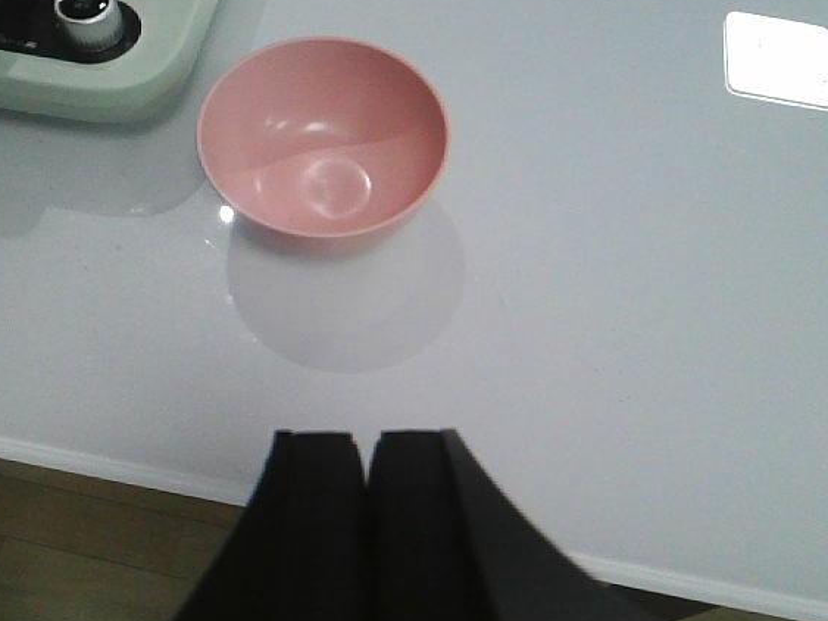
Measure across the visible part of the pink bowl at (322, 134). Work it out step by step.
True size ≈ 13.4 cm
Edge pixels: (197, 138), (447, 138)
Size in pixels = 447 − 197 = 250 px
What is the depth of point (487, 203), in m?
0.437
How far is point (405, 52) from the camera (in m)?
0.490
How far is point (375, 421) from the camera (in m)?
0.376
